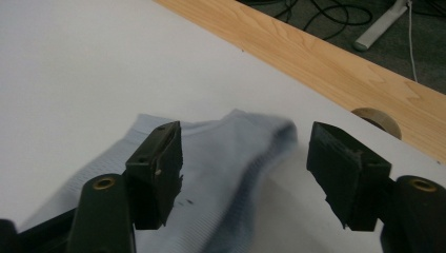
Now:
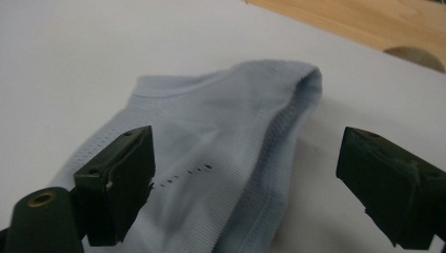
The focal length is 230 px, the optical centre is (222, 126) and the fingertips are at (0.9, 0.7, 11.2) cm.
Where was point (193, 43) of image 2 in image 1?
[189, 84]
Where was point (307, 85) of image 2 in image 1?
[284, 135]
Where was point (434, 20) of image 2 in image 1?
[395, 89]
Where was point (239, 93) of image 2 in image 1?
[225, 138]
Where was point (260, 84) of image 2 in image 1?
[245, 133]
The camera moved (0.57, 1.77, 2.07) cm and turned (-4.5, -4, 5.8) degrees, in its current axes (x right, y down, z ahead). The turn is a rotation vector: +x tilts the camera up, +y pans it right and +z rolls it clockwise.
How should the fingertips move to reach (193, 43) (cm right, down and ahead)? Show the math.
Same point in image 1: (189, 84)
Lens distortion: small
With the camera's turn undone = (189, 84) rotated by (4.5, 4, -5.8) degrees = (200, 68)
Shift in y = 68 − 43 = 25 px
Pixels from centre = 68 − 126 = -58 px
Depth = (focal length × move down − pixels from centre × move ahead) ÷ shift = (230 × 1.77 − (-58) × 2.07) ÷ 25 = (407.1 − (-120.06)) ÷ 25 = 527.16 ÷ 25 = 21.1 cm
Right of the camera = (x − centre x) × depth ÷ focal length = (193 − 222) × 21.1 ÷ 230 = -2.7 cm
Down from the camera = (y − centre y) × depth ÷ focal length = (43 − 126) × 21.1 ÷ 230 = -7.6 cm
From the fingertips = (right, down, depth) − fingertips = (-2.7, -7.6, 21.1) − (0.9, 0.7, 11.2) = (-3.6, -8.3, 9.9) cm
Between the fingers? no
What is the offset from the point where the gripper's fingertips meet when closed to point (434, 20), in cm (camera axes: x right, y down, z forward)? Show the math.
Same point in image 1: (395, 89)
Lens distortion: small
With the camera's turn undone = (395, 89) rotated by (4.5, 4, -5.8) degrees = (419, 48)
Shift in y = 48 − 20 = 28 px
Pixels from centre = 48 − 126 = -78 px
Depth = (focal length × move down − pixels from centre × move ahead) ÷ shift = (230 × 1.77 − (-78) × 2.07) ÷ 28 = (407.1 − (-161.46)) ÷ 28 = 568.56 ÷ 28 = 20.3 cm
Right of the camera ≈ 18.9 cm
Down from the camera ≈ -9.4 cm
From the fingertips = (right, down, depth) − fingertips = (18.9, -9.4, 20.3) − (0.9, 0.7, 11.2) = (18.0, -10.1, 9.1) cm
Between the fingers? no
